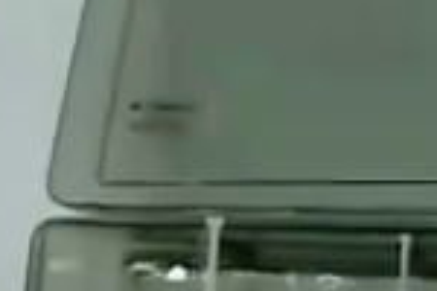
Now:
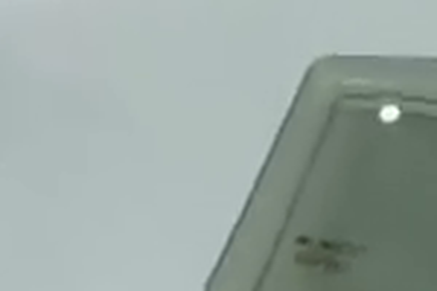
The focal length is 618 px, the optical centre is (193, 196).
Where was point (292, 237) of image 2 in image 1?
[124, 107]
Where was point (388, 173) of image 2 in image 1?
[210, 15]
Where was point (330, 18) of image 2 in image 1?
out of view
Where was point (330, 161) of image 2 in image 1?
[147, 16]
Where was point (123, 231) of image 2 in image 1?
out of view
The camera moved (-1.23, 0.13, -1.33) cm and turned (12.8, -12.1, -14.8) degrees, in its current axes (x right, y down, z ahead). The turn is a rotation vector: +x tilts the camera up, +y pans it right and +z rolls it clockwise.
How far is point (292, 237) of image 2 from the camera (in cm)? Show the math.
Match in image 1: (124, 107)
Lens distortion: small
Without the rotation = (124, 107) rotated by (-12.8, 12.1, 14.8) degrees = (261, 247)
Shift in x = 261 - 292 = -31 px
Pixels from centre = 261 - 193 = 68 px
Depth = (focal length × move right - pixels from centre × move ahead) / shift = (618 × (-1.23) - 68 × (-1.33)) / (-31) = (-760.14 - (-90.44)) / (-31) = -669.7 / (-31) = 21.6 cm
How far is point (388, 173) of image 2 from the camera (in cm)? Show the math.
Match in image 1: (210, 15)
Lens distortion: too large to triangulate
Depth ≈ 21.2 cm
